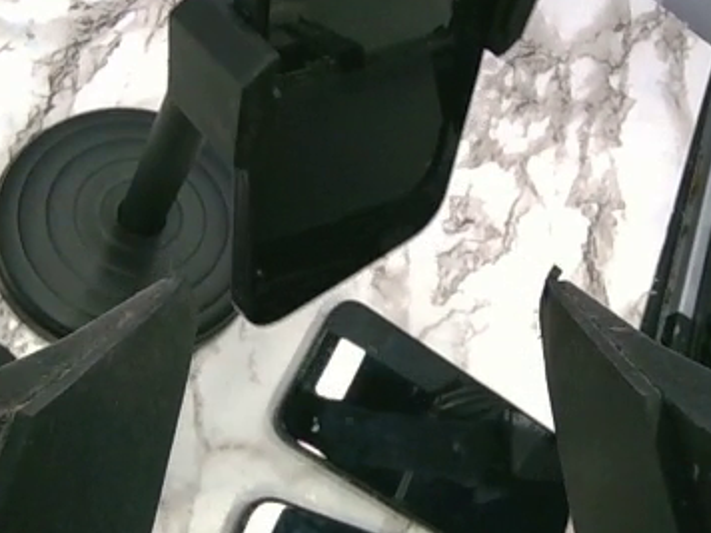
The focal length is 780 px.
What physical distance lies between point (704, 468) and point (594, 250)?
0.387 metres

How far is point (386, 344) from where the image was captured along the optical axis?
36.1 cm

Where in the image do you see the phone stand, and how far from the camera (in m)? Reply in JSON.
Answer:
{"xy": [106, 244], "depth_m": 0.322}

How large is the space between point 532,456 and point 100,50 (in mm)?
278

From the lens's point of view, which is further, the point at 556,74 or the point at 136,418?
the point at 556,74

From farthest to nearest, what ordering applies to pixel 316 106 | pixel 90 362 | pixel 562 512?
pixel 562 512 → pixel 316 106 → pixel 90 362

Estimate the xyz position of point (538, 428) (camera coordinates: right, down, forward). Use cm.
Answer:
(8.8, 7.8, 38.0)

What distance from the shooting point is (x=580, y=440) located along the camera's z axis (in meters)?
0.123

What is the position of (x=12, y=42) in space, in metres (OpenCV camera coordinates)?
(-0.153, -0.100, 0.349)

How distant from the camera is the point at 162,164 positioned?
0.271 meters

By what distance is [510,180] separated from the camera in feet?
1.445

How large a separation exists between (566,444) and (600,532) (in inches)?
0.83

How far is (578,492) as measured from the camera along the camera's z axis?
126mm

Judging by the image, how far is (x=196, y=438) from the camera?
322 mm

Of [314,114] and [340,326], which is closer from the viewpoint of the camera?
[314,114]

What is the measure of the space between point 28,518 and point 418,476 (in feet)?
0.894

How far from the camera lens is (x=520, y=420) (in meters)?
0.377

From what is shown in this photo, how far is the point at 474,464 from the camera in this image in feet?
1.178
